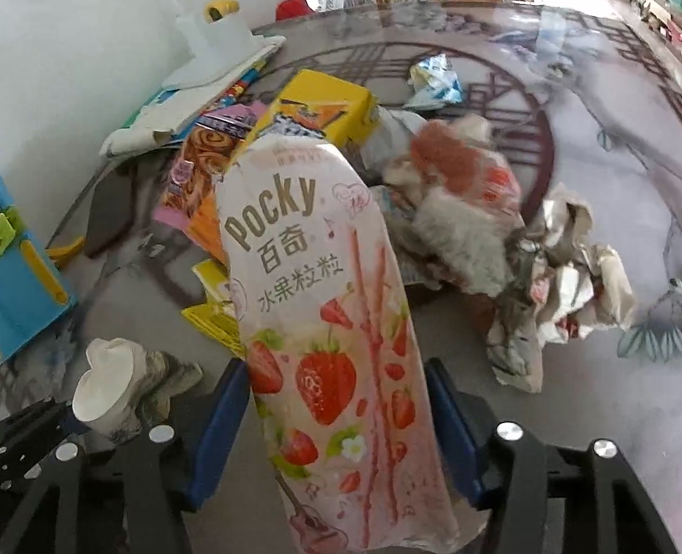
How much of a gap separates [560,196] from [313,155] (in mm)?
106

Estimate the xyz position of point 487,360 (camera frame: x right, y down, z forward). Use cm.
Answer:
(7.9, 4.5, 17.1)

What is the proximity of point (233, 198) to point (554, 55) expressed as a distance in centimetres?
44.0

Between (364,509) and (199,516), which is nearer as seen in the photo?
(364,509)

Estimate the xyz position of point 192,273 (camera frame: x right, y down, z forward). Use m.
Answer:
(-0.121, -0.003, 0.266)

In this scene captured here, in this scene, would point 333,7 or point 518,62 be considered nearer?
point 518,62

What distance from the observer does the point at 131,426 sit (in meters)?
0.135

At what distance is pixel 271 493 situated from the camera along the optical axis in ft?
0.535

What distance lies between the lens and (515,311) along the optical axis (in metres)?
0.130

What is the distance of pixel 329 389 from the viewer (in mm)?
99

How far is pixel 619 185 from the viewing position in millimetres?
198

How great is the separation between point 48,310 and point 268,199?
343mm

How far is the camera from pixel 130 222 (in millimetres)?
338

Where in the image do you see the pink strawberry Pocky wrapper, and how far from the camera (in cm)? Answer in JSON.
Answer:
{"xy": [338, 351], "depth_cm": 10.1}

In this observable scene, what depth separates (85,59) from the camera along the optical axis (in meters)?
0.389

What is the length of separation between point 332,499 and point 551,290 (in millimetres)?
109

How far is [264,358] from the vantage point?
106 millimetres

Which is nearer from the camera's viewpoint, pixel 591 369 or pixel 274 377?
pixel 274 377
